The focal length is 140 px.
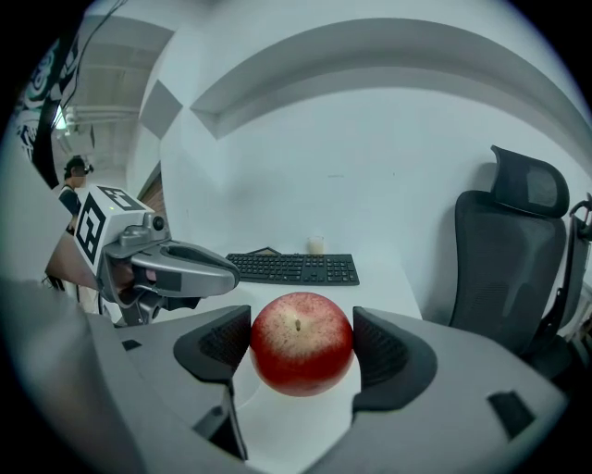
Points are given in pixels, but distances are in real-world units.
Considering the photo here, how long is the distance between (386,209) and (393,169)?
12.3 centimetres

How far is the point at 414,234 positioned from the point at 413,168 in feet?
0.666

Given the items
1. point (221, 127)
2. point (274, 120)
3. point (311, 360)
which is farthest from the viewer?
point (221, 127)

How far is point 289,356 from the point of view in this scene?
0.210ft

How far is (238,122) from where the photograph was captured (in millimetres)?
515

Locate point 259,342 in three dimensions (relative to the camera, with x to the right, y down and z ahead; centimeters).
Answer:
(-2.3, 6.3, 7.2)

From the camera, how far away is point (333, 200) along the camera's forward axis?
45.0 centimetres

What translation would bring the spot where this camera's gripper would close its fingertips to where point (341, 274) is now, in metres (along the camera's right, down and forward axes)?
(0.126, 0.046, 0.256)

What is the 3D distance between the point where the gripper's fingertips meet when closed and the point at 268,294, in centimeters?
25.6

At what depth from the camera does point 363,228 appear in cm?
43.4

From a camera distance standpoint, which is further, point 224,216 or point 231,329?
point 224,216

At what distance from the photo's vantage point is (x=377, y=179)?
0.373 metres

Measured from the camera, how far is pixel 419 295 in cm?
39.6

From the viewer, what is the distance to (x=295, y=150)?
45.3 centimetres

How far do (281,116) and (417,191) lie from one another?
537mm

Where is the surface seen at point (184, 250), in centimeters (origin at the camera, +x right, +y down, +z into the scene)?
(-14.1, 1.6, 14.6)

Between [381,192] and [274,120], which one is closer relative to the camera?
[381,192]

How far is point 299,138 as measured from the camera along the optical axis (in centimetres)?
43.4

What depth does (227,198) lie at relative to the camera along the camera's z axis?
0.667m

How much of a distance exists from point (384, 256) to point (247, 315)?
47.4 centimetres

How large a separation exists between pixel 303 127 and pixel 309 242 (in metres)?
0.412

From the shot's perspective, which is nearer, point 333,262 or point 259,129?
point 333,262

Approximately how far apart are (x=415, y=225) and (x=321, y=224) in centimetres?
31.1

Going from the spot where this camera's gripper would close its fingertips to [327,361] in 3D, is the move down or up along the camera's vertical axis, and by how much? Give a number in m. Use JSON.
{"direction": "down", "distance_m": 0.018}

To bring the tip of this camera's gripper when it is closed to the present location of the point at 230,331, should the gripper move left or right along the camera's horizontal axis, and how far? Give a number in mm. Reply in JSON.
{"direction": "left", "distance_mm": 28}

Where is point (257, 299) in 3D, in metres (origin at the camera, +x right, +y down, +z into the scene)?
(-0.099, 0.152, 0.322)

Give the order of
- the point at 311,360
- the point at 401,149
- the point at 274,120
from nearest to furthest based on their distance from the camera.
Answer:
the point at 311,360, the point at 401,149, the point at 274,120
